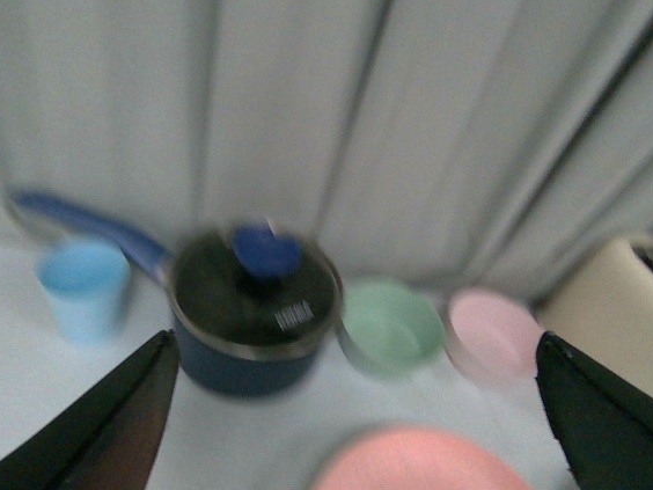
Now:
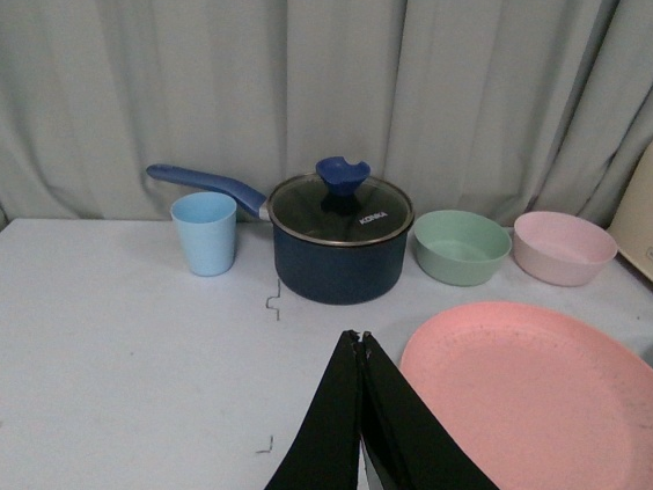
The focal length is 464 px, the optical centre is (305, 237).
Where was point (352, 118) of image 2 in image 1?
[286, 173]
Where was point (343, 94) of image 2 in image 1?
[278, 146]
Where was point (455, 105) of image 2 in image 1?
[411, 178]
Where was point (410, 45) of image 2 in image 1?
[370, 107]
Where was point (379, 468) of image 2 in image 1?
on the gripper
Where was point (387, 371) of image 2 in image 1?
on the gripper
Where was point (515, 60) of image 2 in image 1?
[488, 138]
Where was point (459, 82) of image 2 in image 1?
[420, 155]
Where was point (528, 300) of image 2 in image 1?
[453, 405]
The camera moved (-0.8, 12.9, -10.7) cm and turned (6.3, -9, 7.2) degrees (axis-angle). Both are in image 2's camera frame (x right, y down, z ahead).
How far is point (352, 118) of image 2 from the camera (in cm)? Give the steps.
In image 1: (286, 173)
Lens distortion: small
With the camera's turn undone = (286, 173) rotated by (-6.3, 9, -7.2) degrees = (354, 222)
Parallax in y = 222 - 118 = 104 px
Pixels from centre = 222 - 237 = -15 px
Depth = (focal length * move down - pixels from centre * move ahead) / parallax = (464 * 12.9 - (-15) * (-10.7)) / 104 = (5985.6 - 160.5) / 104 = 5825.1 / 104 = 56.0 cm
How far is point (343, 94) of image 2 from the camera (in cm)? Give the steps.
In image 1: (278, 146)
Lens distortion: small
With the camera's turn undone = (278, 146) rotated by (-6.3, 9, -7.2) degrees = (343, 197)
Parallax in y = 197 - 94 = 103 px
Pixels from centre = 197 - 237 = -40 px
Depth = (focal length * move down - pixels from centre * move ahead) / parallax = (464 * 12.9 - (-40) * (-10.7)) / 103 = (5985.6 - 428) / 103 = 5557.6 / 103 = 54.0 cm
